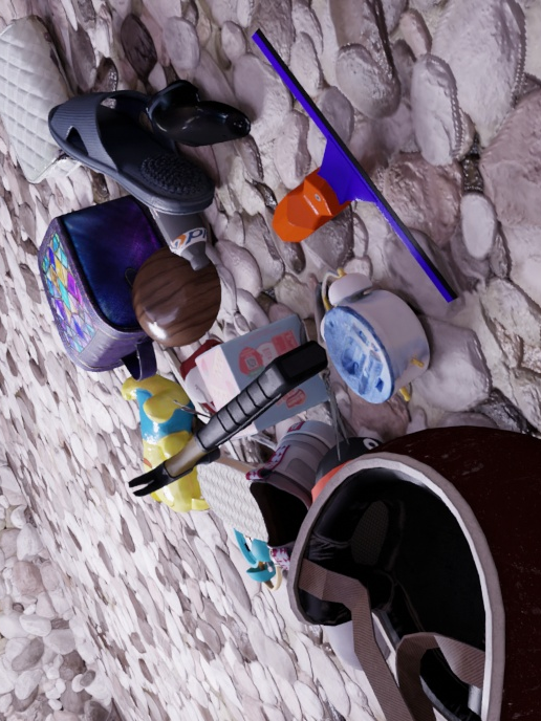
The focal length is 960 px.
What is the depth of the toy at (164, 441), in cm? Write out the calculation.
Opposite edges: (151, 376), (189, 512)
True size across the line of sight ≈ 19.7 cm
Apparent size = sqrt((189 - 151)^2 + (512 - 376)^2) = 141 px
Distance = focal length * true size / apparent size = 960 * 19.7 / 141 = 134.1 cm
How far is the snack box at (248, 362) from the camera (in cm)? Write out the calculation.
Opposite edges: (185, 389), (309, 340)
True size across the line of sight ≈ 13.5 cm
Apparent size = sqrt((309 - 185)^2 + (389 - 340)^2) = 133 px
Distance = focal length * true size / apparent size = 960 * 13.5 / 133 = 97.4 cm
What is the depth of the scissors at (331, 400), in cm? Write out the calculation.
Opposite edges: (327, 272), (337, 458)
True size across the line of sight ≈ 17.3 cm
Apparent size = sqrt((337 - 327)^2 + (458 - 272)^2) = 186 px
Distance = focal length * true size / apparent size = 960 * 17.3 / 186 = 89.3 cm
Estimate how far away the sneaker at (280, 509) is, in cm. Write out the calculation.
Opposite edges: (368, 437), (348, 667)
True size across the line of sight ≈ 22.8 cm
Apparent size = sqrt((368 - 348)^2 + (667 - 437)^2) = 231 px
Distance = focal length * true size / apparent size = 960 * 22.8 / 231 = 94.8 cm
